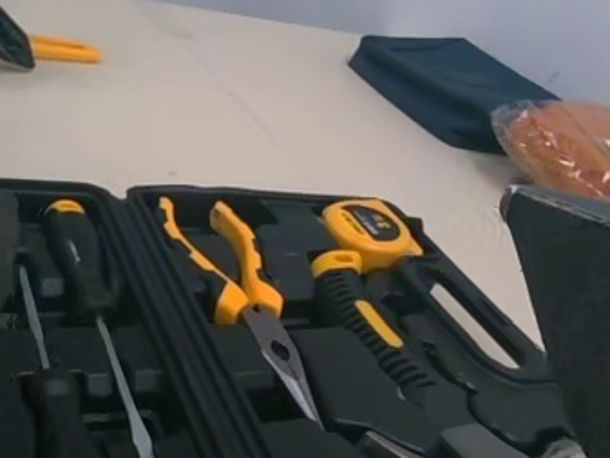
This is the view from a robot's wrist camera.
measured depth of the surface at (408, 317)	386 millimetres
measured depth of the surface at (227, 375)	292 millimetres
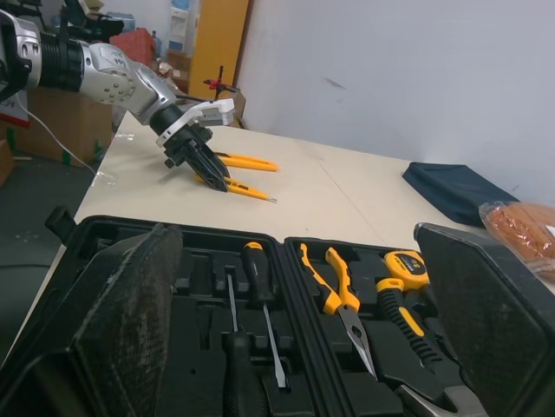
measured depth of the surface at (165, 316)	82 millimetres
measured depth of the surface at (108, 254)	69 millimetres
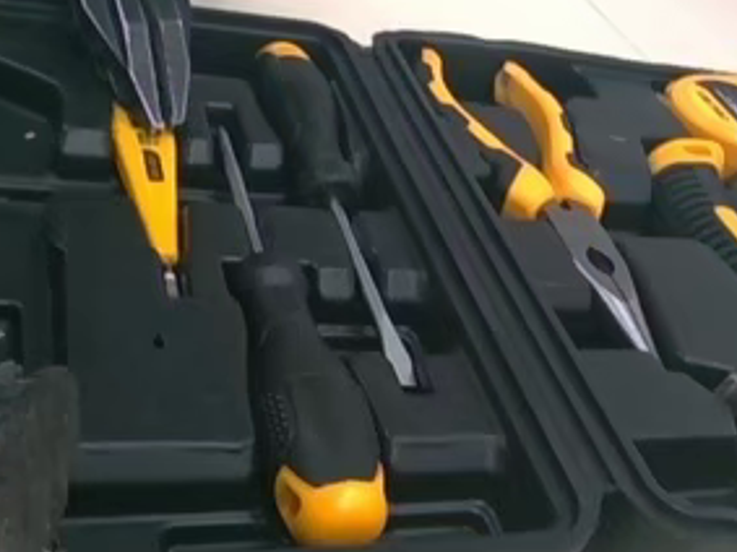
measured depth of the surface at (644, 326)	293 millimetres
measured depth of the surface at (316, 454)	220 millimetres
